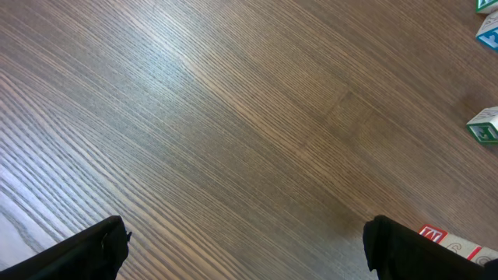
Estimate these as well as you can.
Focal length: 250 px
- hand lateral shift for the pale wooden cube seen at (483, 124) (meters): 0.253 to the right
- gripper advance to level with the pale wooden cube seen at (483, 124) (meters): 0.181
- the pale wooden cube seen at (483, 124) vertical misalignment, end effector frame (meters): 0.032 down
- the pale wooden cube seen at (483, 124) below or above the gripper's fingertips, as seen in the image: above
